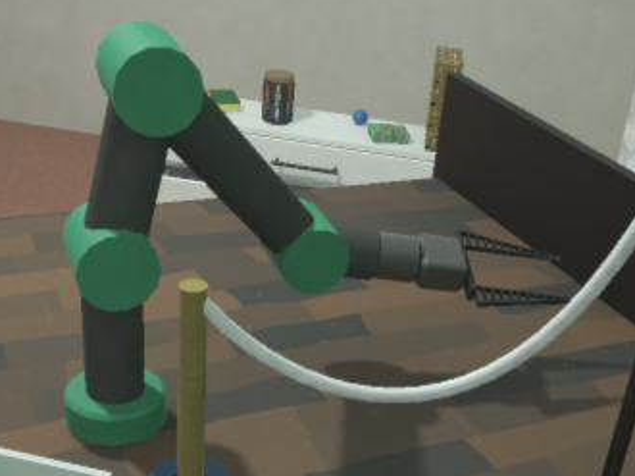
In terms of distance to the camera, which is greater: the point at (293, 122) or the point at (439, 272)?

the point at (293, 122)

In the actual world, the point at (353, 259) is how far from the point at (24, 424)?

about 0.34 m

depth of the point at (20, 448)

about 0.86 m

Depth comparison between the point at (24, 424) and the point at (2, 330): which is farther?

the point at (2, 330)

Quick one: depth of the point at (337, 390)?

about 0.66 m

Checking: how far is the point at (353, 259) from my camera right now?

about 0.96 m

Between the point at (439, 272) and the point at (293, 122), how far is it?

about 1.58 m

